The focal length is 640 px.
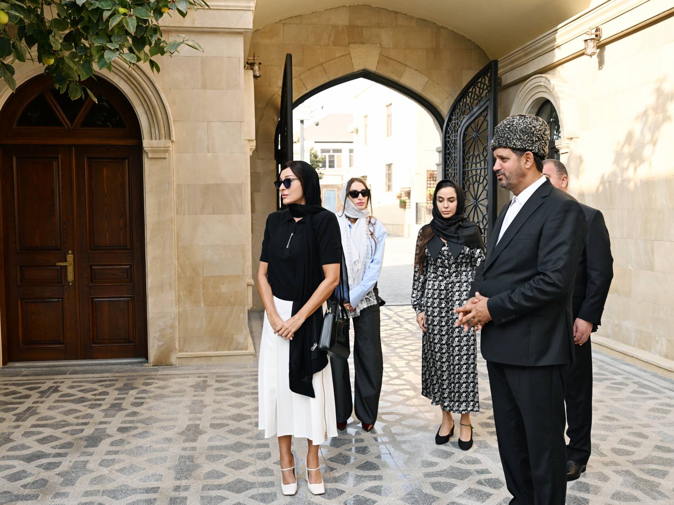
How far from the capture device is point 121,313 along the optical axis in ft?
21.5

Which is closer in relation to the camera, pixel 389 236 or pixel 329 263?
pixel 329 263

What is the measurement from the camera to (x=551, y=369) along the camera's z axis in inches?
103

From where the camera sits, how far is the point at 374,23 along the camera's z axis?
9797 millimetres

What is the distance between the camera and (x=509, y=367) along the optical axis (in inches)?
106

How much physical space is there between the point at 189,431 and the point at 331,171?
45.4 m

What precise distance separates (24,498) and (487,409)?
3.29m

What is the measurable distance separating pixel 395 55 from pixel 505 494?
776 cm

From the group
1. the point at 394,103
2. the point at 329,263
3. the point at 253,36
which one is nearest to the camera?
the point at 329,263

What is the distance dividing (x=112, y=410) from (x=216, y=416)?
852 millimetres

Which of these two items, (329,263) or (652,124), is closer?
(329,263)

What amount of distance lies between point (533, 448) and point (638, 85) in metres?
5.11

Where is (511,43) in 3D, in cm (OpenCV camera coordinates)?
(243, -292, 904)

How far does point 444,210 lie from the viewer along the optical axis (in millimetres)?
4099

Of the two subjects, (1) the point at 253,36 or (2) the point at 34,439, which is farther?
(1) the point at 253,36

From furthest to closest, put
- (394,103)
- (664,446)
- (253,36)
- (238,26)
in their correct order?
1. (394,103)
2. (253,36)
3. (238,26)
4. (664,446)

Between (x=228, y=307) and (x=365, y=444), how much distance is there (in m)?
2.58

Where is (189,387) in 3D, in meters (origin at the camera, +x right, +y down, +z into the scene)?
(-1.29, 1.18, 5.61)

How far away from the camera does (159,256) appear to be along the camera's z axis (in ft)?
20.3

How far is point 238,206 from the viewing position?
630 cm

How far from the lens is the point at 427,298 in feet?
13.9

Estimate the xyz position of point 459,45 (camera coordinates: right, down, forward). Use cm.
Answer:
(188, -319, 998)

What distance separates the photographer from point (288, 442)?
351 cm
